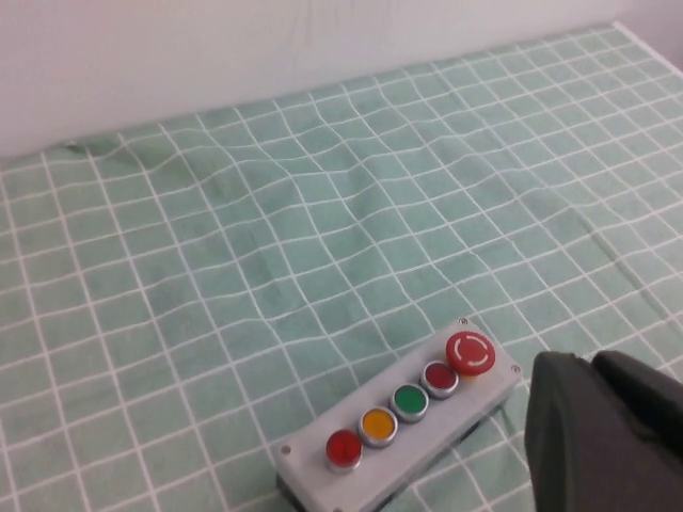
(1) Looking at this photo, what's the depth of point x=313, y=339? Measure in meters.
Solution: 0.602 meters
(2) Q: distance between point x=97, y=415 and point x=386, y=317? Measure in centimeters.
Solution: 27.1 centimeters
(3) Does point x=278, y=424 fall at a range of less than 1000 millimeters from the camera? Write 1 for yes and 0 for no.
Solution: 1
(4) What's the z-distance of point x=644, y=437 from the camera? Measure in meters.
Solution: 0.086 meters
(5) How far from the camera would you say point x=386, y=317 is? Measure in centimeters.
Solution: 62.4 centimeters
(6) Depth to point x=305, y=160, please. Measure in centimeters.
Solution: 76.3 centimeters
